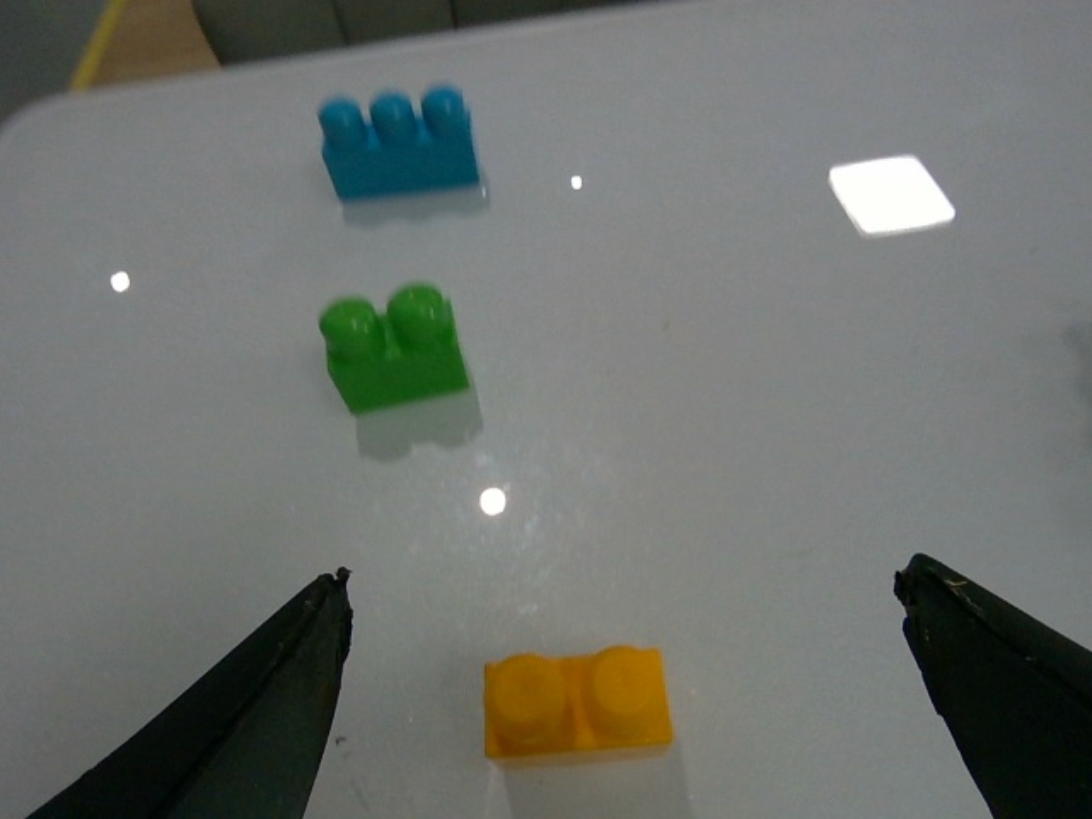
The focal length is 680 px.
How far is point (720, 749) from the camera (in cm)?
25.4
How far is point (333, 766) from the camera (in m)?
0.260
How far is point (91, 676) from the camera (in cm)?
28.9
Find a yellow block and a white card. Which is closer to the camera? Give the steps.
Yellow block: pixel (579, 700), depth ≈ 22.1 cm
White card: pixel (889, 195), depth ≈ 42.4 cm
Comparison: 22.1 < 42.4
Closer to the camera: yellow block
